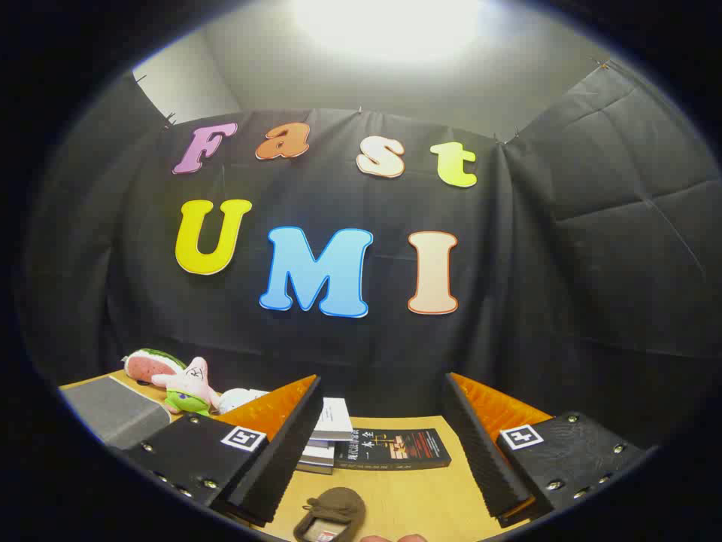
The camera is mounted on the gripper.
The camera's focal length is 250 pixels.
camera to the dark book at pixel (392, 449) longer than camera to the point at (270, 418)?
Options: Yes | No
Yes

